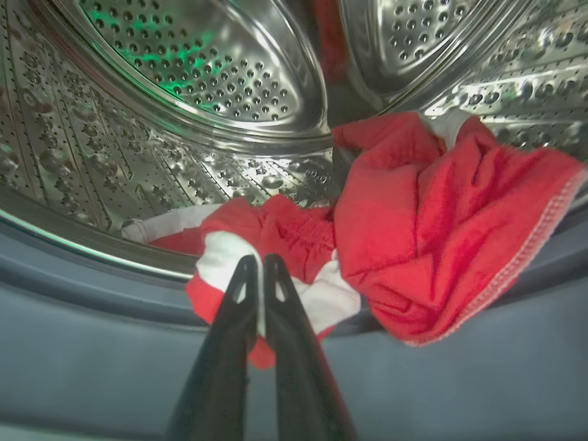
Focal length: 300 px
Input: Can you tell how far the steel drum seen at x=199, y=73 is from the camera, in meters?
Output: About 0.342 m.
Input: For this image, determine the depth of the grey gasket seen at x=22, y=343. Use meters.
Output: About 0.111 m.
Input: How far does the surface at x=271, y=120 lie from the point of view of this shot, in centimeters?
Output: About 38.8 cm.
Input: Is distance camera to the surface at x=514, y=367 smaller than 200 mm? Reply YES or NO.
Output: YES.
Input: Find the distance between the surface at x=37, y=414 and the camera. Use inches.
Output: About 4.1 in.
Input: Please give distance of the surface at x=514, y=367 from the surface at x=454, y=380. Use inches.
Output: About 1.0 in.
